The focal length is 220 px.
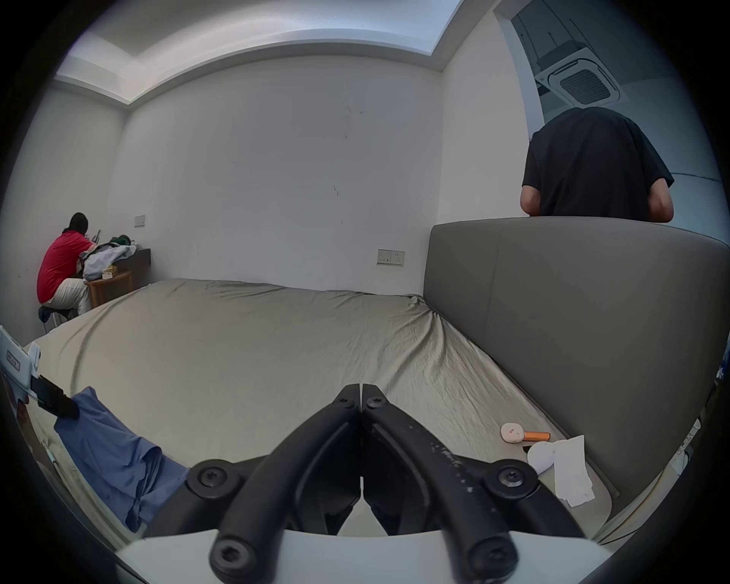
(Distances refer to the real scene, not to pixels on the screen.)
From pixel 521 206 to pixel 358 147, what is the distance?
108.9 cm

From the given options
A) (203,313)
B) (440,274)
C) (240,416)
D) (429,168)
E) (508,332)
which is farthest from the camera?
(429,168)

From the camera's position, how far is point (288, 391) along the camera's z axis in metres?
0.464

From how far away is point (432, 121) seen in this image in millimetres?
1173

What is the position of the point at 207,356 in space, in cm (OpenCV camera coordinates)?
(-47.5, 19.2, 52.3)

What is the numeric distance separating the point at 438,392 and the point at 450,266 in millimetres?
694

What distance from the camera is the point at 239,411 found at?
14.42 inches

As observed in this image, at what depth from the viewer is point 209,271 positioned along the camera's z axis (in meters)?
1.321

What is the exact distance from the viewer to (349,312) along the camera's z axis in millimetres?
1054

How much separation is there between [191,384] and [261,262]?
42.36 inches

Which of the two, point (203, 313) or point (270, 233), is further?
point (270, 233)

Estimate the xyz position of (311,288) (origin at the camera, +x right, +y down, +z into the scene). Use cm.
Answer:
(-36.1, -2.7, 141.7)

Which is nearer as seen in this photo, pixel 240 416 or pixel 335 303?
pixel 240 416

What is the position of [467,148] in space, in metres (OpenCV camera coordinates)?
(0.557, -0.791, 0.925)

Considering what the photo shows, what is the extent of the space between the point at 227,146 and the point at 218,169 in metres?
0.181

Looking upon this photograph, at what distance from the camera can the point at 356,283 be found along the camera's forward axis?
1434 mm

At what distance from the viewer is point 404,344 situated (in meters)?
0.773

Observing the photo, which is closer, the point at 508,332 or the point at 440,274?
the point at 508,332

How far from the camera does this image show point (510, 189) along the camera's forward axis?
64.5 centimetres

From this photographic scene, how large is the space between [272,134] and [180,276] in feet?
4.194

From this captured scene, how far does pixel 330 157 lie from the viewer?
121.0 cm

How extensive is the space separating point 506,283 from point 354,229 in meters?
0.979

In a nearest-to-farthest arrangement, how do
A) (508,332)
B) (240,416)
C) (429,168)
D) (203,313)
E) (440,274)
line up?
(240,416) → (508,332) → (203,313) → (440,274) → (429,168)
